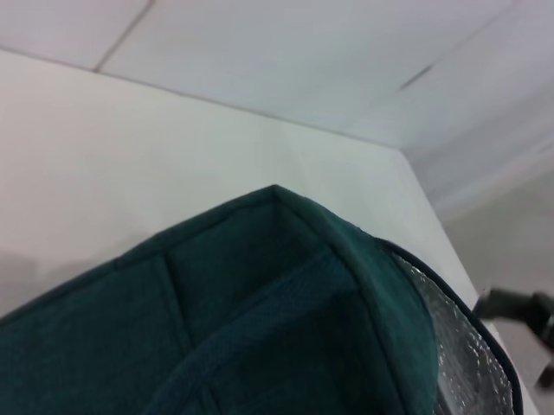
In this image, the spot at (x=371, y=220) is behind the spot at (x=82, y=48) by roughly 29 centimeters.
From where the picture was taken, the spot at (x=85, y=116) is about 41 centimeters away.
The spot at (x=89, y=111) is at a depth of 41 centimeters.
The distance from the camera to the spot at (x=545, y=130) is 113 centimeters.
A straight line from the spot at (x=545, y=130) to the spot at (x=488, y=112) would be 32 centimeters long.
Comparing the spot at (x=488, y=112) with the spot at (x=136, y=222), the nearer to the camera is the spot at (x=136, y=222).
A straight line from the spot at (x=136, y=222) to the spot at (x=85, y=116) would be 9 centimeters long.
